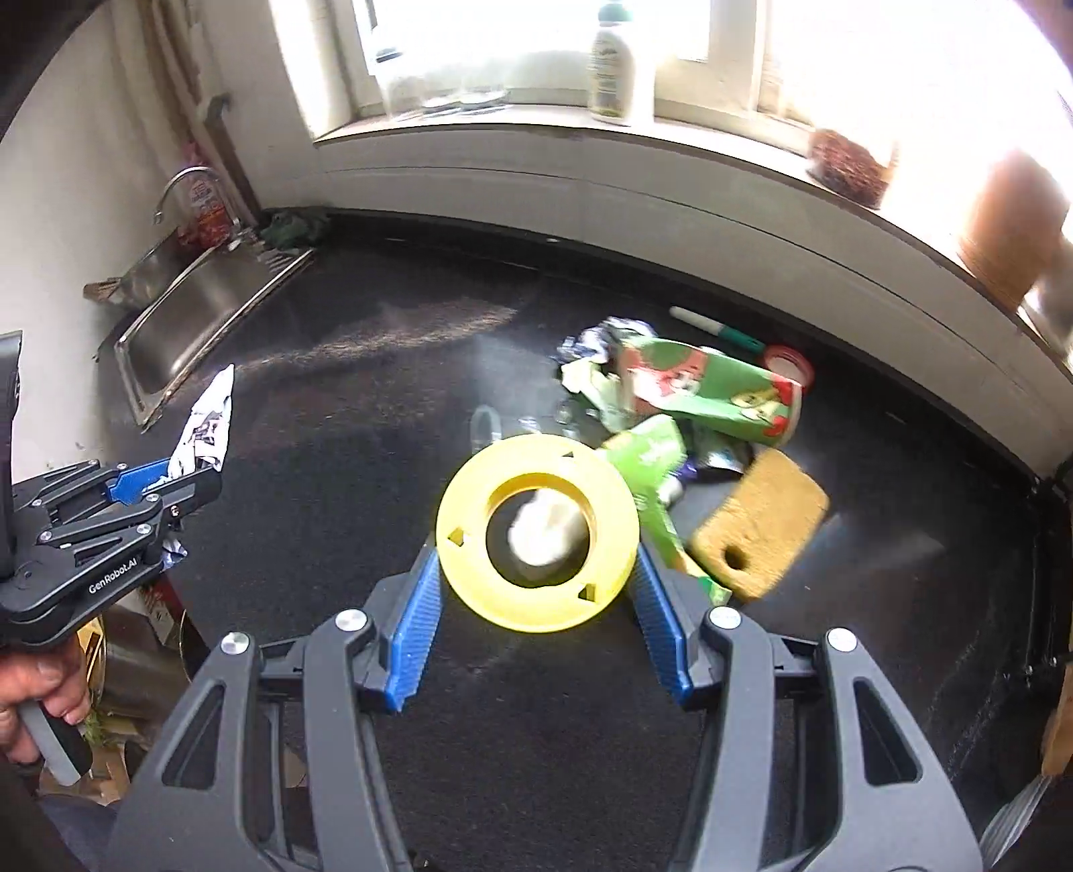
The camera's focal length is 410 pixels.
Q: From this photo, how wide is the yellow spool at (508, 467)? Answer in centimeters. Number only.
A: 5.8
